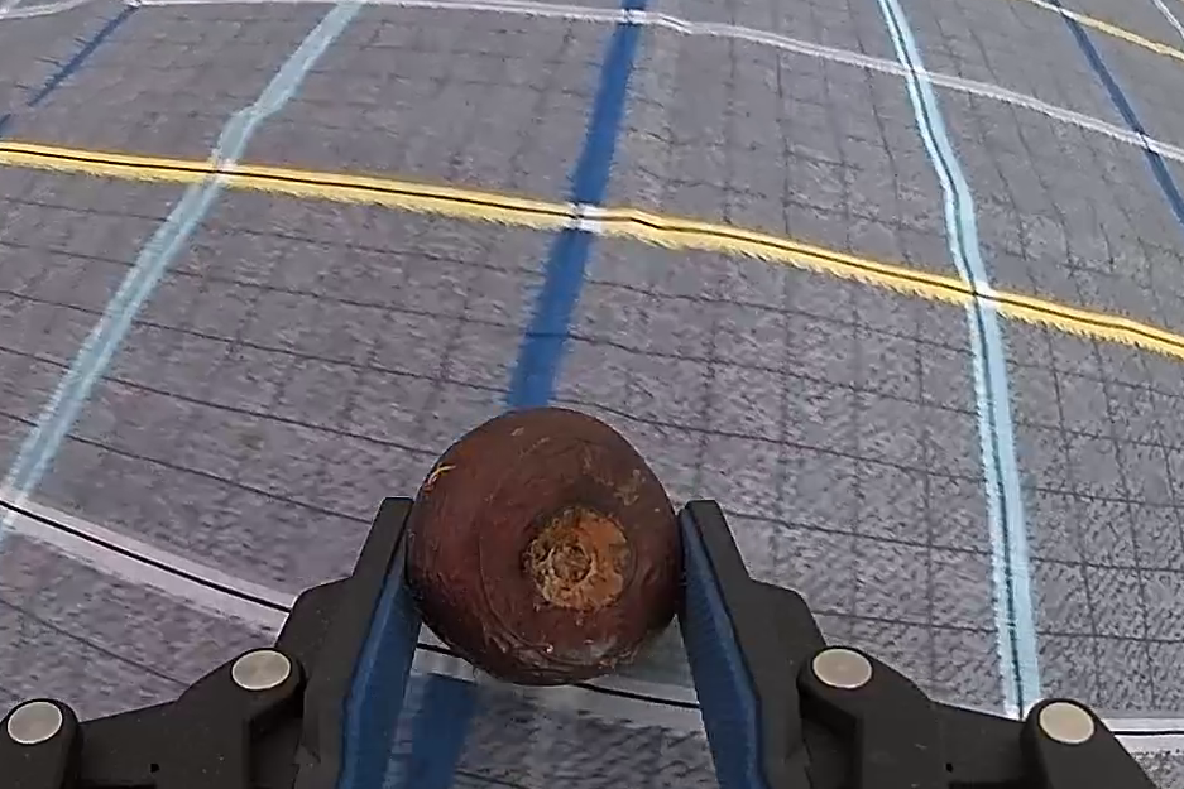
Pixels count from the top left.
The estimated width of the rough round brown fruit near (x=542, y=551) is 0.039 m.
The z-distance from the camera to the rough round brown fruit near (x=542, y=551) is 0.100 m.
